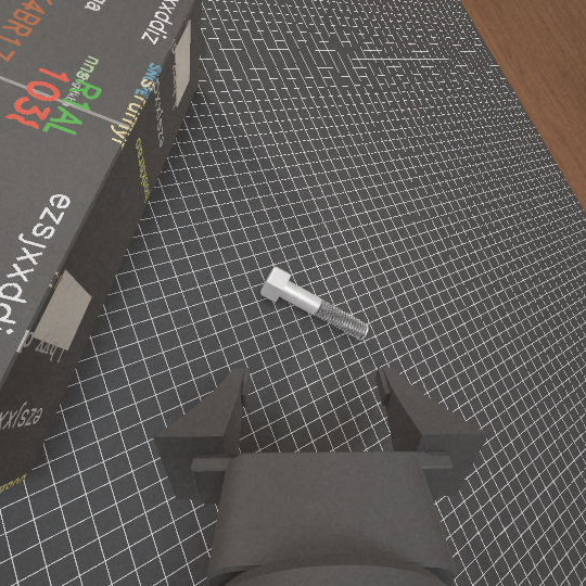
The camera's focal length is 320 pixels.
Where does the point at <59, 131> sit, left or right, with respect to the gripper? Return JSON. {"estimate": "left"}
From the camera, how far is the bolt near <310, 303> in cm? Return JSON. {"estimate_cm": 19.8}
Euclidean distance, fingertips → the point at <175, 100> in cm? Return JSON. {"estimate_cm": 17.5}
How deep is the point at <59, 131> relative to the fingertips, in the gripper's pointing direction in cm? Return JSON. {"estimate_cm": 3.5}
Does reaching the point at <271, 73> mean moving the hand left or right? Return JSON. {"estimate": "left"}
